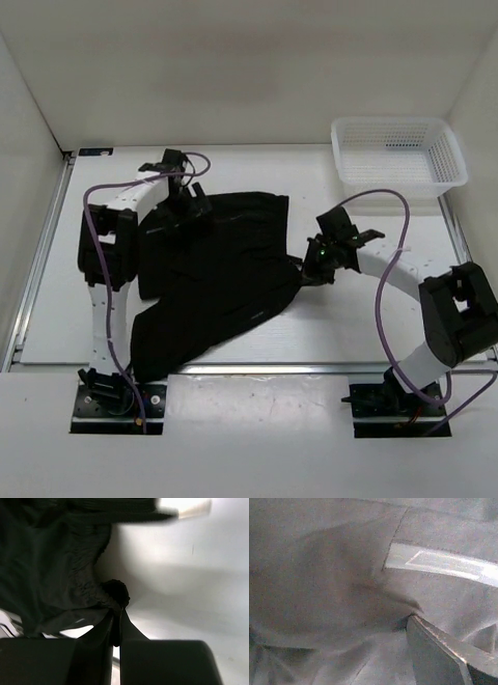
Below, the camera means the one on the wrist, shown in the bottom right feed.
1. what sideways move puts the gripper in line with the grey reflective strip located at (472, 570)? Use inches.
Just about 2.9 in right.
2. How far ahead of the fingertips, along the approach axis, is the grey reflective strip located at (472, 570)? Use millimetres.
17 mm in the pointing direction.
